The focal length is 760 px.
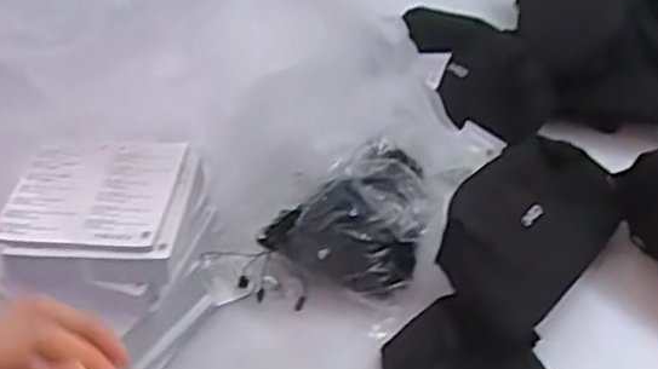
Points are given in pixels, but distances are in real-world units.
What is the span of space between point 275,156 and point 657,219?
0.870 feet

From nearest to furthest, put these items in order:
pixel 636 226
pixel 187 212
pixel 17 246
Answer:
1. pixel 17 246
2. pixel 187 212
3. pixel 636 226

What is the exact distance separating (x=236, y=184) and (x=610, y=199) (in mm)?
274

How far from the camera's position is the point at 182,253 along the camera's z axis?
48.1 cm

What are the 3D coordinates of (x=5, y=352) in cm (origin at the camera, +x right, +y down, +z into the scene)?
(-13.7, 7.1, 32.3)

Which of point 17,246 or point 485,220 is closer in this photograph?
point 17,246

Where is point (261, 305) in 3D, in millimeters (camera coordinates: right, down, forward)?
(-46, 83, 520)

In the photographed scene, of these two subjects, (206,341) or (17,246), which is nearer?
(17,246)

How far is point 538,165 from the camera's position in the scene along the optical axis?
56.1cm

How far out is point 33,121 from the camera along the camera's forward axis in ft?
1.908

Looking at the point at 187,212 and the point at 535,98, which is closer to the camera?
the point at 187,212

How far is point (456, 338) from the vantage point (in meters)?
0.471

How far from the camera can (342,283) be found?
1.681 feet

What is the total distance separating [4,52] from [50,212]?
166 millimetres

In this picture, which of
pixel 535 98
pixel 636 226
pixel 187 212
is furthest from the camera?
pixel 535 98

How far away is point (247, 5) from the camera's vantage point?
498 millimetres

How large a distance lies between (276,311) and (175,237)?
93 millimetres

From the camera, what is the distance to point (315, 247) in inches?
19.95

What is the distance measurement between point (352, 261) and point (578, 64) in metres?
0.270

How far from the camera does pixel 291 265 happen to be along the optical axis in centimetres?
51.5

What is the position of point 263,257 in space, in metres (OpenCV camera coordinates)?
(-0.044, 0.049, 0.516)

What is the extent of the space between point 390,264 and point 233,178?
123 millimetres

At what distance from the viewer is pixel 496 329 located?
475 mm
